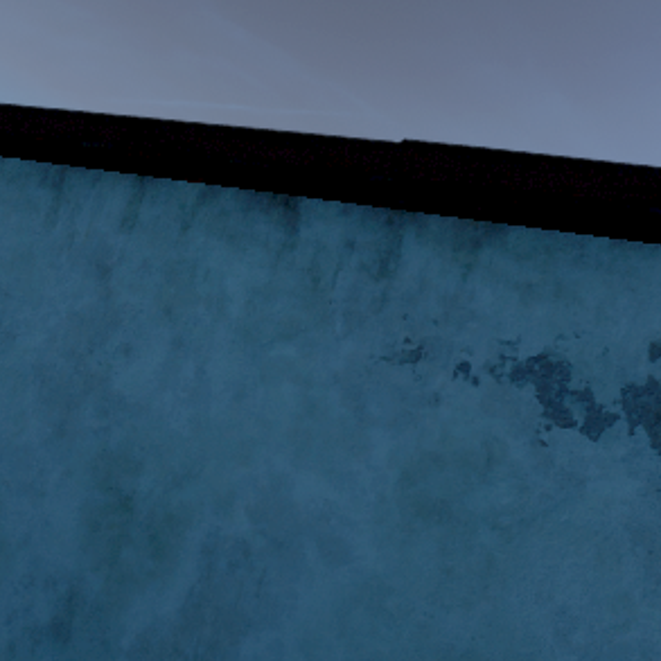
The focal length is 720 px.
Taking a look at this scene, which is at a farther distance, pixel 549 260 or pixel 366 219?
pixel 366 219

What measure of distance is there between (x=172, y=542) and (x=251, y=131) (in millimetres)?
1790

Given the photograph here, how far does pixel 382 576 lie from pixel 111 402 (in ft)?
4.40

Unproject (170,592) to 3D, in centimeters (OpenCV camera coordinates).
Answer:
(-65, 104, 291)

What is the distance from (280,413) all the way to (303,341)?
309 millimetres

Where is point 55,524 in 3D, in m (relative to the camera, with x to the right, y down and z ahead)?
(-1.21, 0.84, 3.07)

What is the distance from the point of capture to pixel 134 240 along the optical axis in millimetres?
3278

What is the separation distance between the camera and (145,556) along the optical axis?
2.96 meters

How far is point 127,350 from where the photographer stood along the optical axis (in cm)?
317

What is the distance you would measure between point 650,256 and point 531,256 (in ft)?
1.32

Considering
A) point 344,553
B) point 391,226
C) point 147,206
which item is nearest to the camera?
point 344,553

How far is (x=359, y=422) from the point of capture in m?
2.89

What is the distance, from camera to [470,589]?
8.83ft

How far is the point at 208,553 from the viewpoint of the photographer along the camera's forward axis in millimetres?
2906

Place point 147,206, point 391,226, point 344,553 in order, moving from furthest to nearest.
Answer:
point 147,206 → point 391,226 → point 344,553

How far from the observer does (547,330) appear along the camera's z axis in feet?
9.23

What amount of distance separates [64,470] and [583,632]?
6.89 feet

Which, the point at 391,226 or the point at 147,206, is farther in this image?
the point at 147,206

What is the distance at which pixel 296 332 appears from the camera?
3.02 metres

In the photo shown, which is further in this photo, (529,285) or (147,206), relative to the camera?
(147,206)

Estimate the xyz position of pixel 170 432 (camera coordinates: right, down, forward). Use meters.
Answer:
(-0.69, 0.43, 3.05)

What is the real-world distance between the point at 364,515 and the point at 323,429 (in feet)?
1.16

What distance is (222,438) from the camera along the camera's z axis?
2991mm
